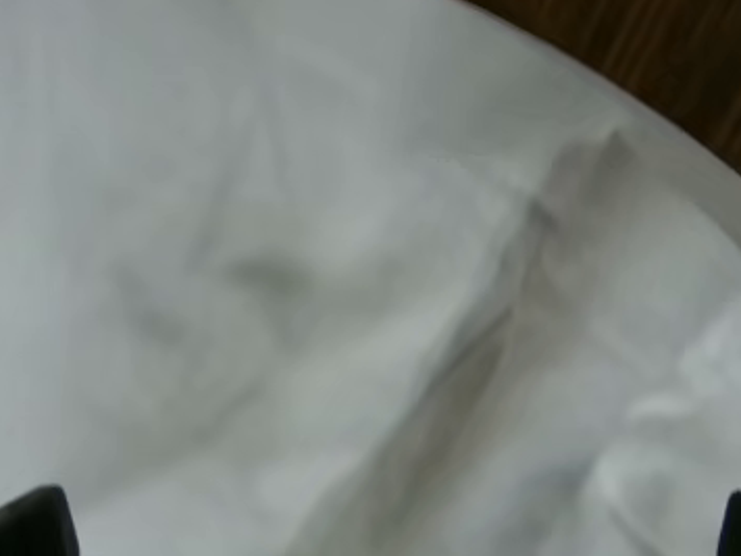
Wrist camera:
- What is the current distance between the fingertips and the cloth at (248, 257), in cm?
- I estimate 9.9 centimetres.
